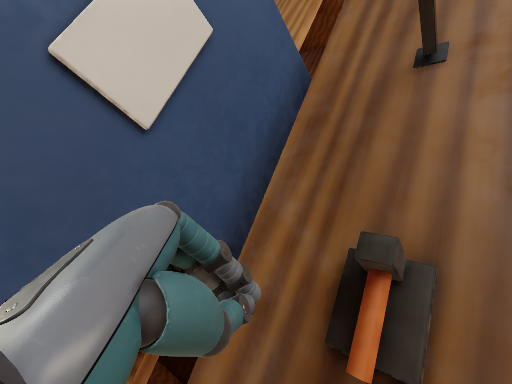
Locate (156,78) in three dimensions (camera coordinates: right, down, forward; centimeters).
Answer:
(-16.1, -18.4, 41.5)

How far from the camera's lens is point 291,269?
0.32 m

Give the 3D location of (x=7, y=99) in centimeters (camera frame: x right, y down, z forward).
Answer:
(-28.5, -10.6, 29.4)

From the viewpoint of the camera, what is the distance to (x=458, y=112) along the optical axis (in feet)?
1.01

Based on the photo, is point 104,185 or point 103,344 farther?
point 104,185

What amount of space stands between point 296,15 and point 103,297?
47.34 inches

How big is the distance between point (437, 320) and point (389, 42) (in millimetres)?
428

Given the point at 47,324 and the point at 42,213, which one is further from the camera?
the point at 42,213

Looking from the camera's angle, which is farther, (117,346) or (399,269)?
(399,269)

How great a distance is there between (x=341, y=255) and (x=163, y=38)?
42.7cm

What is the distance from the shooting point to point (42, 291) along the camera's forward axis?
73 mm

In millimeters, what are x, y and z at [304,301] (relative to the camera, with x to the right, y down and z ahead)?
(55, 125, 293)

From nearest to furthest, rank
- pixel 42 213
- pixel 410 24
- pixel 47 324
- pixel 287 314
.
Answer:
pixel 47 324 < pixel 287 314 < pixel 42 213 < pixel 410 24

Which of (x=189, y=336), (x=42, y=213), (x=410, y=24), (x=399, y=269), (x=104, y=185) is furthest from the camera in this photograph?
(x=410, y=24)

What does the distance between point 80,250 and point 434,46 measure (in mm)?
460

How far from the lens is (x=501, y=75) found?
0.30 metres

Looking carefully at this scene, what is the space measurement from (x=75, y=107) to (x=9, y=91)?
0.06 meters

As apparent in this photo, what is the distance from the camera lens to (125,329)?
7.3 cm

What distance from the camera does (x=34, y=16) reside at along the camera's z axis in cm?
30.7

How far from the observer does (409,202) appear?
0.29 metres

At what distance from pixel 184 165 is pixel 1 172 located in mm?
246

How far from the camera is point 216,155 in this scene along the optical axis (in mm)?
538

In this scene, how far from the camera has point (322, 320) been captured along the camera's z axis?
0.27 m
